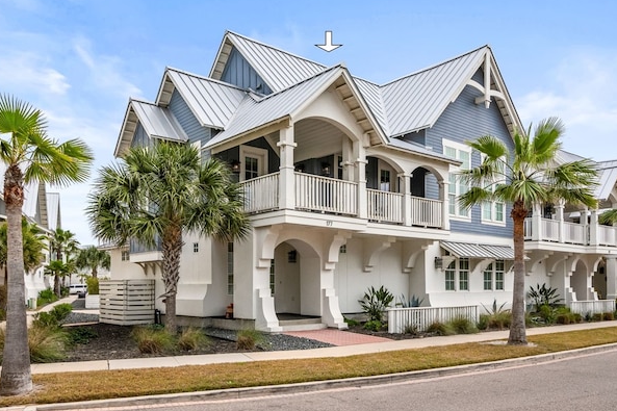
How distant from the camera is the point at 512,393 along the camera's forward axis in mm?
10761

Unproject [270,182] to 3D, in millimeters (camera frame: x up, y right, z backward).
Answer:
(662, -1112, -17854)

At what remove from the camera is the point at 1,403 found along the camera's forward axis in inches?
361

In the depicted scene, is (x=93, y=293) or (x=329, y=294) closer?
(x=329, y=294)

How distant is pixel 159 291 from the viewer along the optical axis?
77.3ft

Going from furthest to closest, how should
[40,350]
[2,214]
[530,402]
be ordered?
[2,214] → [40,350] → [530,402]

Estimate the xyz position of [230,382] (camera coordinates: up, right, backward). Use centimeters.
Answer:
(-307, -136, -1074)

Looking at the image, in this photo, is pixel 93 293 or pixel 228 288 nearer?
pixel 228 288

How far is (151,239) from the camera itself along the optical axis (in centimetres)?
1643

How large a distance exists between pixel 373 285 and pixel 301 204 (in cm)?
636

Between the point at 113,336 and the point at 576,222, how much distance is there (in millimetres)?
26972

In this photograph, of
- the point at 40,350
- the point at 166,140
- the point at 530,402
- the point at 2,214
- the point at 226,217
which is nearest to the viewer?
the point at 530,402

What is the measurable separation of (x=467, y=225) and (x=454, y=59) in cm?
726

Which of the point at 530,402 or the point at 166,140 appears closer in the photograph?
the point at 530,402

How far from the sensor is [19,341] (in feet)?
33.0

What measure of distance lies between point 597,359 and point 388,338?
5.45 m

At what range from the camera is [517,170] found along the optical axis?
1733cm

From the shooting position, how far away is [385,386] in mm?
11545

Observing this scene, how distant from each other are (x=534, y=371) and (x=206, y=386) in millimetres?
7264

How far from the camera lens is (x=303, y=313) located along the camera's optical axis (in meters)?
20.4

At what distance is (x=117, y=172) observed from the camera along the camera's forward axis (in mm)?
17188

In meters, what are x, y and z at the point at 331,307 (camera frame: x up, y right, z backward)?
(-3.22, 0.72, -19.52)

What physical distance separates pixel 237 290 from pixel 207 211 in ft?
10.8
